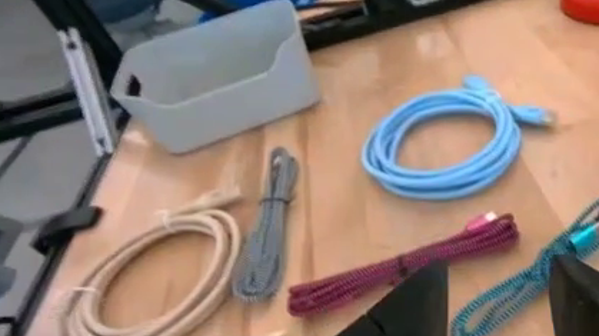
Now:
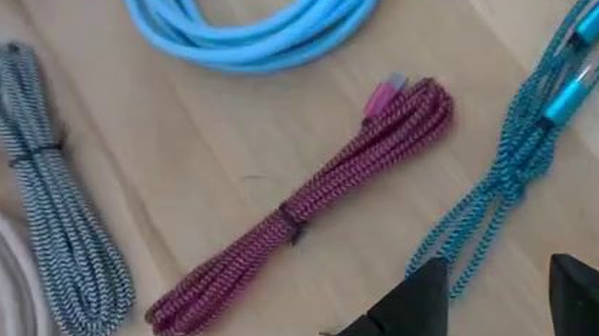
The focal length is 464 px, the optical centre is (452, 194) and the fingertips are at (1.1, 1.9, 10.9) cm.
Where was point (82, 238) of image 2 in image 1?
[272, 246]
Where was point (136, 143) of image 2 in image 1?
[326, 214]
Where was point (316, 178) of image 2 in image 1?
[424, 248]
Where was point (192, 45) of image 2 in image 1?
[382, 171]
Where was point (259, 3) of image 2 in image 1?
[427, 166]
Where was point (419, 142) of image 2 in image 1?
[493, 246]
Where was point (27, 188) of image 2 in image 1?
[261, 214]
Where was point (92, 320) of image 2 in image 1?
[251, 288]
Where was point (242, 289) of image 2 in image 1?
[346, 300]
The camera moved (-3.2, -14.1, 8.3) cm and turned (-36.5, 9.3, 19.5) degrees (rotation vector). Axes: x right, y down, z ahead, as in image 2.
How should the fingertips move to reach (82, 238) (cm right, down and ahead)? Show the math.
In image 1: (272, 246)
Lens distortion: small
Without the rotation = (272, 246) rotated by (36.5, -9.3, -19.5) degrees = (131, 12)
Parallax in y = 12 - 238 = -226 px
Pixels from centre = 12 - 194 = -182 px
Depth = (focal length · move down - pixels from centre · move ahead) / parallax = (464 · (-14.1) - (-182) · 8.3) / (-226) = (-6542.4 - (-1510.6)) / (-226) = -5031.8 / (-226) = 22.3 cm
Right of the camera ≈ -18.1 cm
Down from the camera ≈ 2.1 cm
From the fingertips = (right, down, depth) - fingertips = (-18.1, 2.1, 22.3) - (1.1, 1.9, 10.9) = (-19.2, 0.2, 11.4) cm
Between the fingers? no
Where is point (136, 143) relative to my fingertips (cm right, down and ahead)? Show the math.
In image 1: (326, 214)
Lens distortion: small
Without the rotation = (326, 214) rotated by (36.5, -9.3, -19.5) degrees = (169, -50)
Parallax in y = -50 - 143 = -193 px
Pixels from centre = -50 - 194 = -244 px
Depth = (focal length · move down - pixels from centre · move ahead) / parallax = (464 · (-14.1) - (-244) · 8.3) / (-193) = (-6542.4 - (-2025.2)) / (-193) = -4517.2 / (-193) = 23.4 cm
Right of the camera ≈ -16.1 cm
Down from the camera ≈ -2.6 cm
From the fingertips = (right, down, depth) - fingertips = (-16.1, -2.6, 23.4) - (1.1, 1.9, 10.9) = (-17.2, -4.5, 12.5) cm
Between the fingers? no
